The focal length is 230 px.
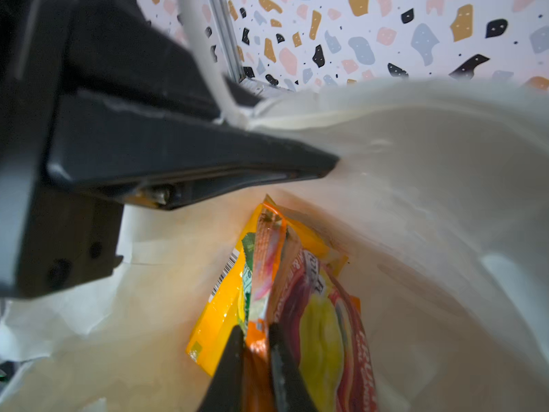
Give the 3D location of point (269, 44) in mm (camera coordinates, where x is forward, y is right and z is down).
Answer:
(583, -14, -384)

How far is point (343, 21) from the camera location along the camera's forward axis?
44.3 centimetres

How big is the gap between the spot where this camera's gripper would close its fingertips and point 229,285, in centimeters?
9.5

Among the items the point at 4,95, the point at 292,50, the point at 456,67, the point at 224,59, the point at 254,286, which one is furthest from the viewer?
the point at 224,59

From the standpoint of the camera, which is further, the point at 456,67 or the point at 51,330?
the point at 456,67

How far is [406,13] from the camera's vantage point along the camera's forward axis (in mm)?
381

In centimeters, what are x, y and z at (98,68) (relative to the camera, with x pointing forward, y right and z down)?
(5.7, -4.6, -3.4)

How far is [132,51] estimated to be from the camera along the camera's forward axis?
60 mm

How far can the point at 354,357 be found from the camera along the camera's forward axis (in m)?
0.117

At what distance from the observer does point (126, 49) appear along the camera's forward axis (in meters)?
0.059

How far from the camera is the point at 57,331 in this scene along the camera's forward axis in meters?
0.122

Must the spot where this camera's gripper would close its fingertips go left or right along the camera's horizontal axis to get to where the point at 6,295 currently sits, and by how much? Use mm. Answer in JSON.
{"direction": "left", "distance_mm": 60}

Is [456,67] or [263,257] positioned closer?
[263,257]

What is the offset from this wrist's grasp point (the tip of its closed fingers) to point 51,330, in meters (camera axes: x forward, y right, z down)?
(0.025, -0.116, 0.015)

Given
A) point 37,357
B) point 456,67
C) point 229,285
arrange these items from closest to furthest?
point 37,357 < point 229,285 < point 456,67

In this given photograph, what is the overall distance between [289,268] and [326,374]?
0.146ft

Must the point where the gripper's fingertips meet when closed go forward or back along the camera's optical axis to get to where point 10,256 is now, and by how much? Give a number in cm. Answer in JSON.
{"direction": "back", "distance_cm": 4.3}

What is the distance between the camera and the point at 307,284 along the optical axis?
11.0 cm

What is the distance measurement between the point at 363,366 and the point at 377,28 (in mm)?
489

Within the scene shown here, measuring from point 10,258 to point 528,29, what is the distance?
1.699 ft

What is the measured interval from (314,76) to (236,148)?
22.78 inches

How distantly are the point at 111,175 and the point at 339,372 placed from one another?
11.4cm

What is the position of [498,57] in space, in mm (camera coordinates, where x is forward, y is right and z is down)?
(350, 313, -196)

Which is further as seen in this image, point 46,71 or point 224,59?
point 224,59

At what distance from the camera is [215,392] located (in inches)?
2.38

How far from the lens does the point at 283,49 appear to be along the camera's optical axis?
56.8cm

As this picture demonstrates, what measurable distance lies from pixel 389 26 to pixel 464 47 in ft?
0.379
